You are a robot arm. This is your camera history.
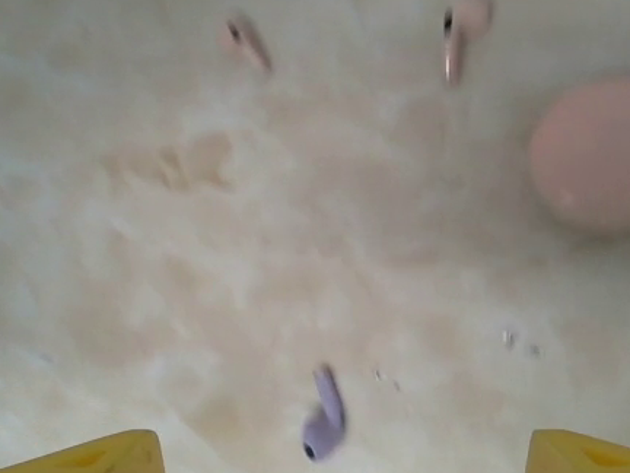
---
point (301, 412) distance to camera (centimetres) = 23.0
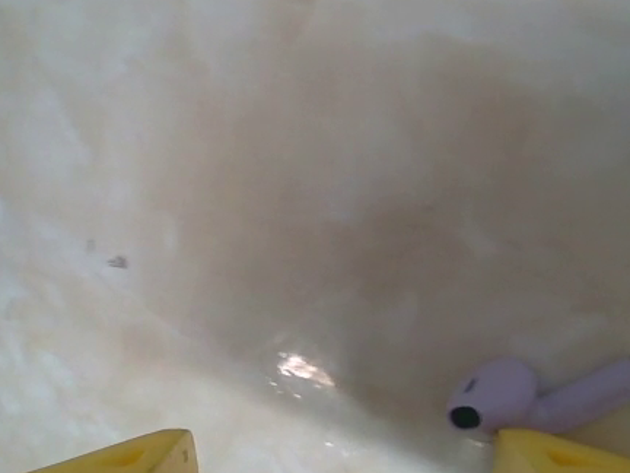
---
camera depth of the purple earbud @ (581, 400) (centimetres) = 9.6
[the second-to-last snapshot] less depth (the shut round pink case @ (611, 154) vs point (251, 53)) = shut round pink case @ (611, 154)
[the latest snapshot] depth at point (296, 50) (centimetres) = 11.3
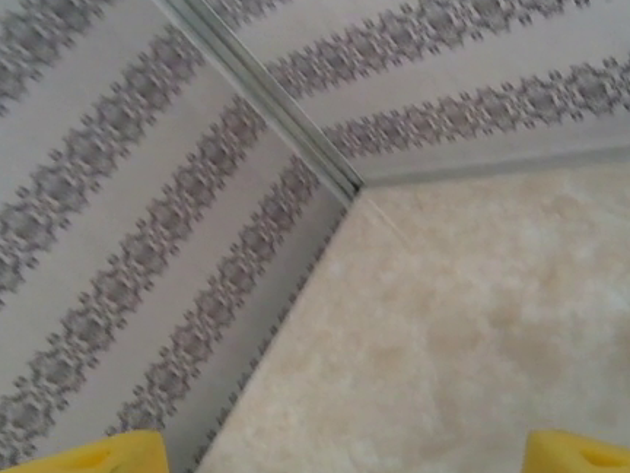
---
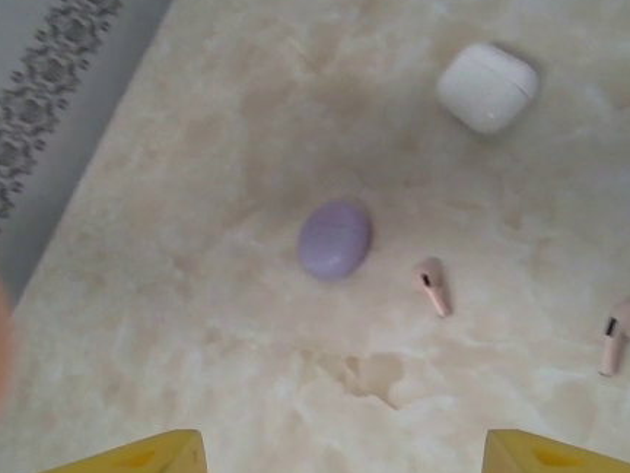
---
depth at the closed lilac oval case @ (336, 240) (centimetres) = 34.3
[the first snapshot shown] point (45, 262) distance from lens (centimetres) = 30.3
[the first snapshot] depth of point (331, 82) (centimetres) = 24.2
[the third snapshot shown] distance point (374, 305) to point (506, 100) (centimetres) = 29.7
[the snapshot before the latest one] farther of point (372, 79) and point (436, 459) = point (372, 79)
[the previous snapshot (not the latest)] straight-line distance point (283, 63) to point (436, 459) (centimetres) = 57.4
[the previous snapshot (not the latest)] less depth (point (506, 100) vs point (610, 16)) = point (610, 16)
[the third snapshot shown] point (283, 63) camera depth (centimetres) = 83.4
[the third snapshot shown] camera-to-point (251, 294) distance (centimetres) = 88.5
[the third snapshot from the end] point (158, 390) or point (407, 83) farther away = point (158, 390)
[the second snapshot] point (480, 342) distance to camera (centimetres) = 10.3
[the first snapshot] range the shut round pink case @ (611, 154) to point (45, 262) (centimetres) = 26.9
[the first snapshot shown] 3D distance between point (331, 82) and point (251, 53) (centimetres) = 3.9
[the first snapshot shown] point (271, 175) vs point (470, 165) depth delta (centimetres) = 3.7
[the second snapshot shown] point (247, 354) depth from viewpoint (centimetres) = 12.6
